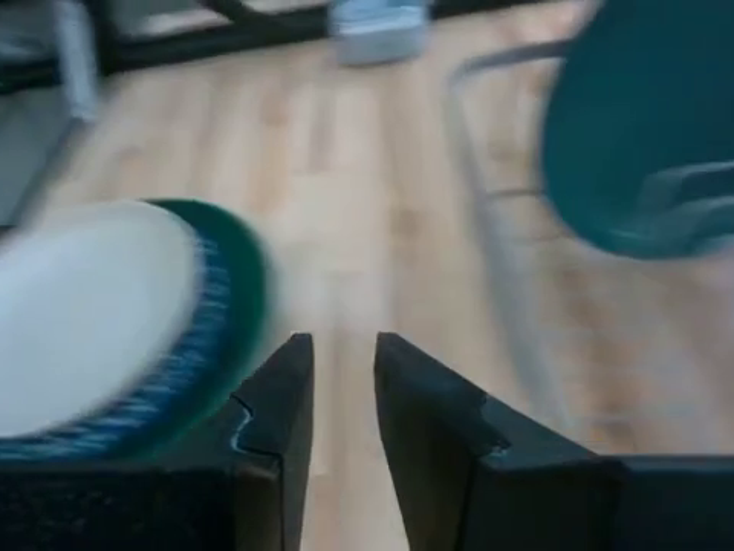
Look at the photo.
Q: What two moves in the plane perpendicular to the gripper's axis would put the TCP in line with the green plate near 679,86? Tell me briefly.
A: Go 187 millimeters to the right and 56 millimeters up.
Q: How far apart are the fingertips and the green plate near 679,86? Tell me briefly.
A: Looks like 273 millimeters.
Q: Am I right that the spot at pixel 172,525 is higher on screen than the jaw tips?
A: No.
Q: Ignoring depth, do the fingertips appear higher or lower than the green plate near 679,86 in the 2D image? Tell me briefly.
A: In the 2D image, the fingertips appear lower than the green plate near 679,86.
